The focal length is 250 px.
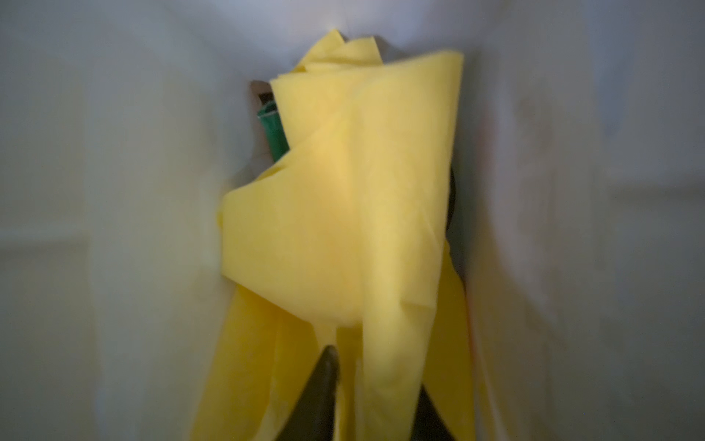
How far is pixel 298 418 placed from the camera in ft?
0.23

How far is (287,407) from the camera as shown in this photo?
2.66 inches

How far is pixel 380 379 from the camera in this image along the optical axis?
6.8cm

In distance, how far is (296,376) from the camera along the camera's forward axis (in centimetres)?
7.6

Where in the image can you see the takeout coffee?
(274, 131)

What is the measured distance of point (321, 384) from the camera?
7.2cm

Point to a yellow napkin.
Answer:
(343, 229)

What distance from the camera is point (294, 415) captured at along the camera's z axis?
7.2cm

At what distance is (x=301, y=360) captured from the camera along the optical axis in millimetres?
83

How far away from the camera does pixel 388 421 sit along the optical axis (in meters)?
0.07
